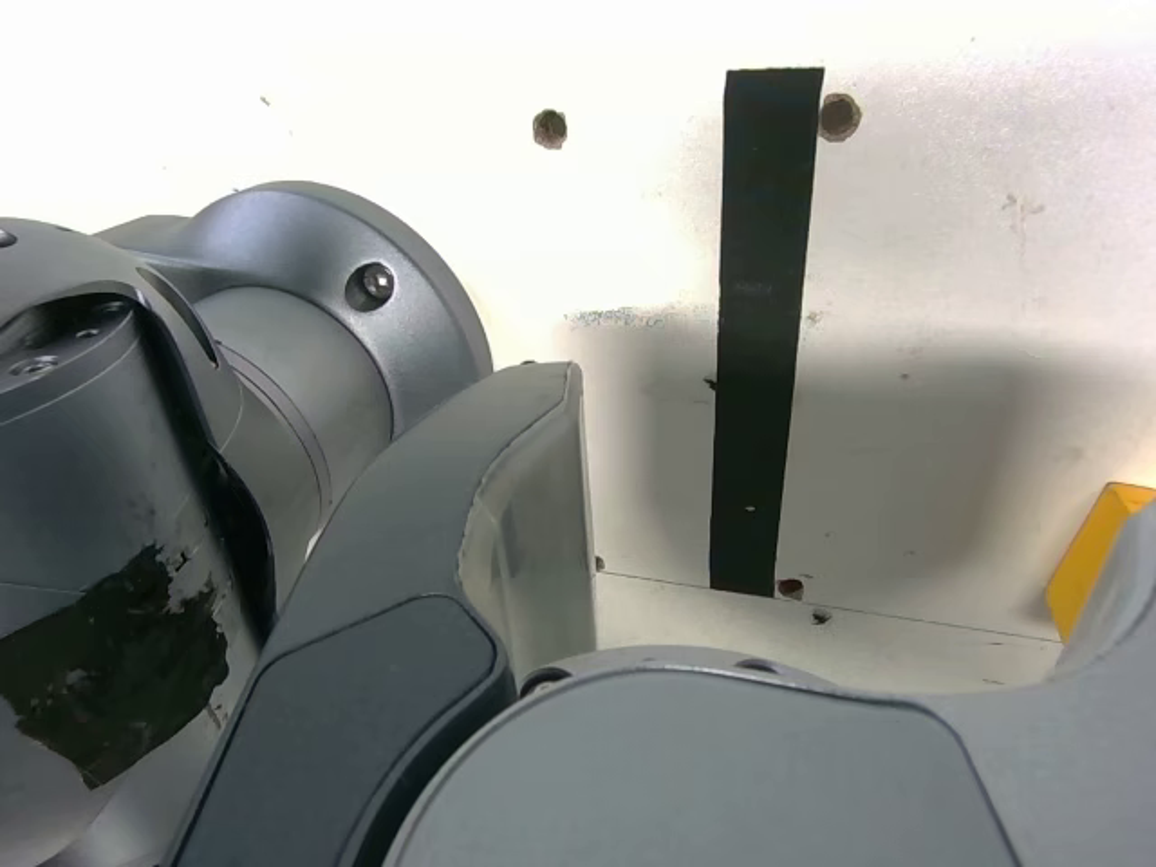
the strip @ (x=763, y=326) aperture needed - 2.0 cm
